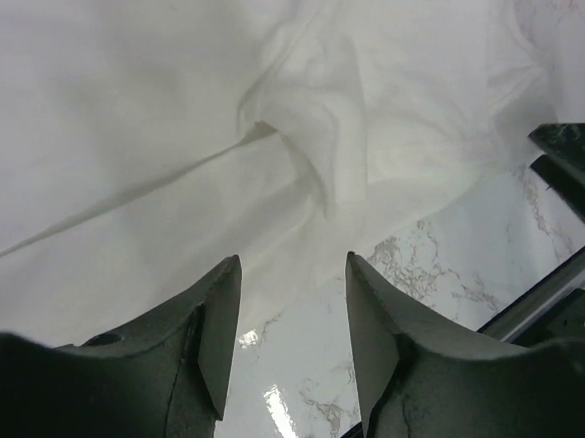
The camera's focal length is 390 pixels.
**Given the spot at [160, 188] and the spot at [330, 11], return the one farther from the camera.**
The spot at [330, 11]

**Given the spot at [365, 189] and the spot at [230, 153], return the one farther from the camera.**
The spot at [365, 189]

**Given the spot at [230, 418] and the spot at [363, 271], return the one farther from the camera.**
The spot at [230, 418]

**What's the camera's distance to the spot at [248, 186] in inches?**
About 8.8 inches

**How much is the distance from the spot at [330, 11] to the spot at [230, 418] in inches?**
About 9.9 inches

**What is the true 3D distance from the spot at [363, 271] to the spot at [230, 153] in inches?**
About 4.7 inches

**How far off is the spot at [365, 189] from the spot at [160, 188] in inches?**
About 5.2 inches

